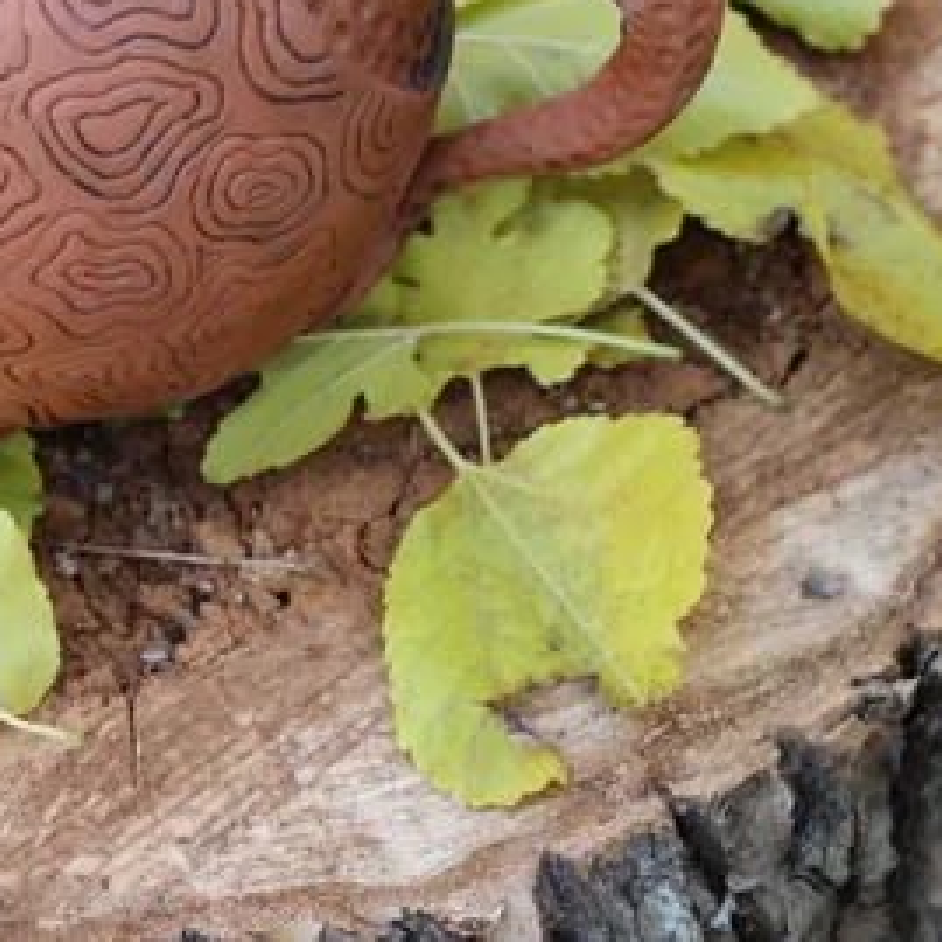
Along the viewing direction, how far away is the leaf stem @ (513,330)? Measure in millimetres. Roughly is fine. 628
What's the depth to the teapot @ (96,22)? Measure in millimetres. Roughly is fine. 556
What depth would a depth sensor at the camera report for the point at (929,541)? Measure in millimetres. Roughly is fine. 601
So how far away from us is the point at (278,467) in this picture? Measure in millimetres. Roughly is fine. 624
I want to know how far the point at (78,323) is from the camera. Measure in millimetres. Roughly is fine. 581
